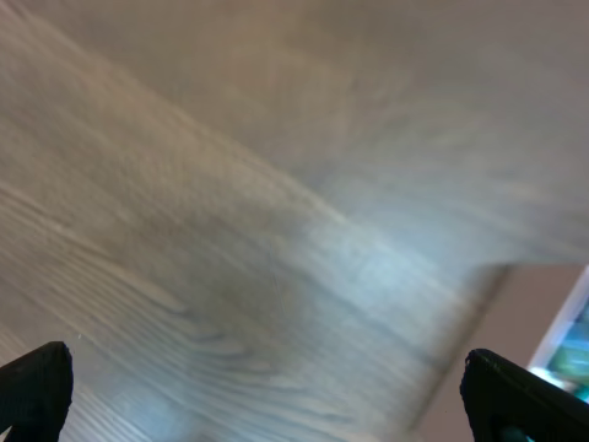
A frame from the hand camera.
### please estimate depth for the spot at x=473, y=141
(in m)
0.395 m

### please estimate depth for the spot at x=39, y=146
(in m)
0.396 m

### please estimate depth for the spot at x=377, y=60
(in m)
0.403 m

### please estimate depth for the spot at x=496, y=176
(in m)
0.392 m

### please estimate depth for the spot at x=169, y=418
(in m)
0.370 m

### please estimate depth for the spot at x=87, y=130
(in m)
0.397 m

